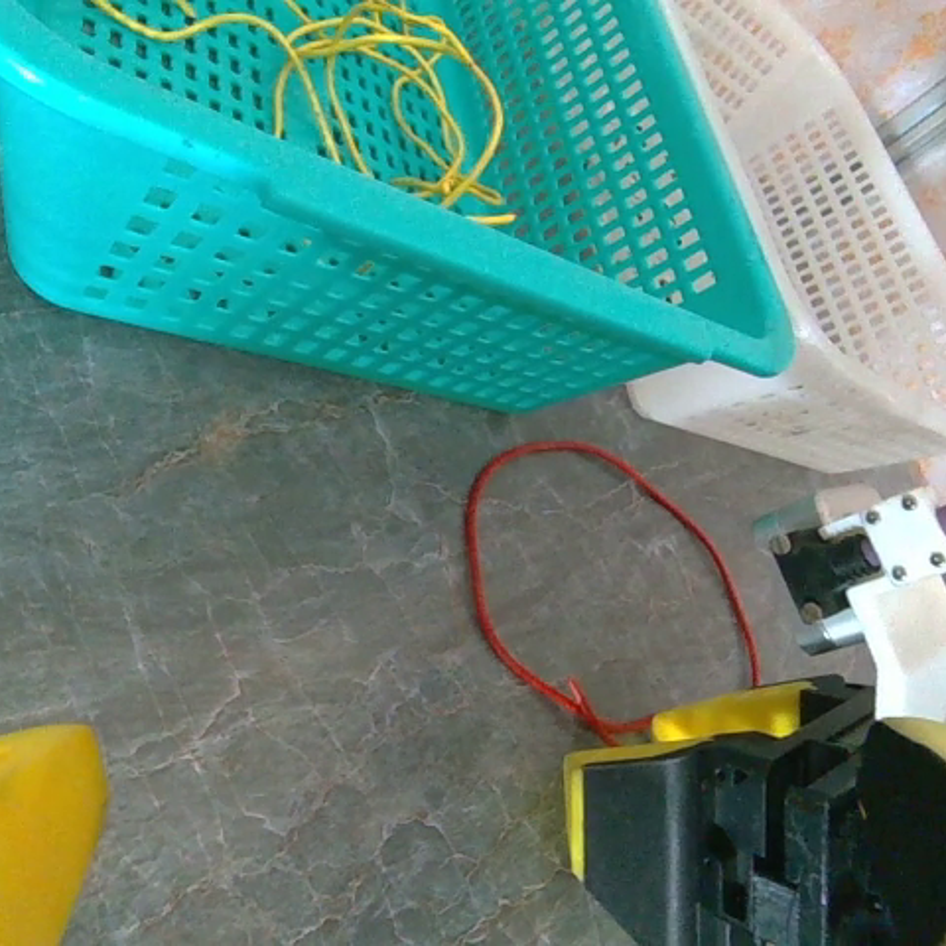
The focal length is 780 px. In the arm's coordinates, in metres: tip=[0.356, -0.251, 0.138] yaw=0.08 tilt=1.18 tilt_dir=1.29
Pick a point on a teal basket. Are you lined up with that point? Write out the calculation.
Teal basket: pixel (158, 211)
Going straight down, the gripper lands at: (132, 868)
Error right in the picture ~ -0.048 m (as if seen from straight overhead; perspective puts the point's pixel right of the landing spot)
Error up in the picture ~ 0.119 m
Picture right, in the arm's axes = (cos(yaw), sin(yaw)) = (cos(0.08), sin(0.08)) = (0.997, 0.080)
Picture up, in the arm's axes = (-sin(yaw), cos(yaw)) = (-0.080, 0.997)
Move = error right * picture right + error up * picture up = -0.048 * (0.997, 0.080) + 0.119 * (-0.080, 0.997) = (-0.057, 0.115) m
Target = tip + move = (0.356, -0.251) + (-0.057, 0.115) = (0.299, -0.136) m
Distance to move = sqrt((-0.057)**2 + 0.115**2) = 0.128 m
Lined up (within 0.02 m)? 0.128 >= 0.02, so no
